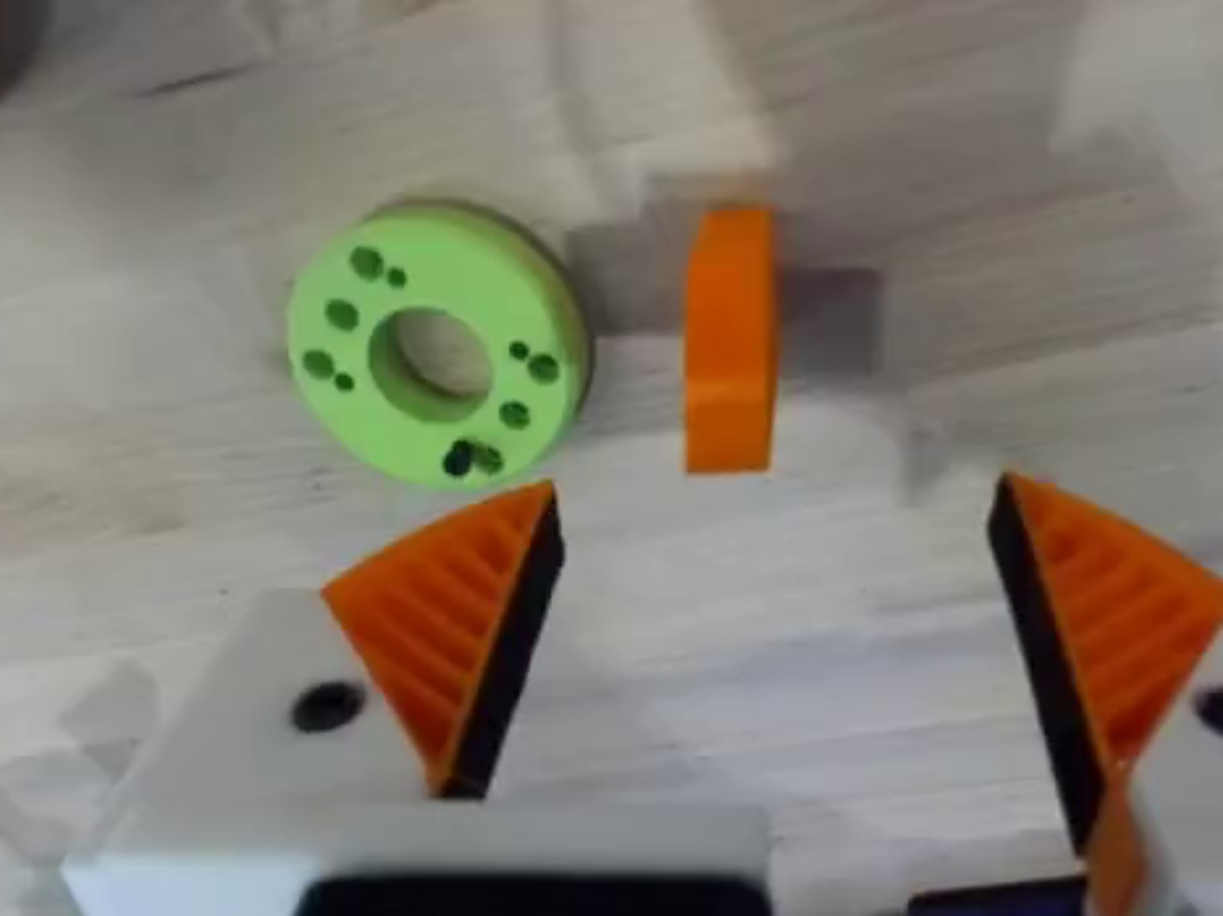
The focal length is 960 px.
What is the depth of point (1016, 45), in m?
0.259
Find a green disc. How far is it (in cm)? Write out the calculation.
Pixel: (434, 258)
Opposite edges: (337, 241), (545, 449)
Span in the image = √((545 − 337)² + (449 − 241)²) = 294 px
Physical span ≈ 8.5 cm
Depth = focal length × physical span ÷ span in the image = 960 × 8.5 ÷ 294 = 27.8 cm
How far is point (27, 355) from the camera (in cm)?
32.1
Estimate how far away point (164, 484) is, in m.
0.342
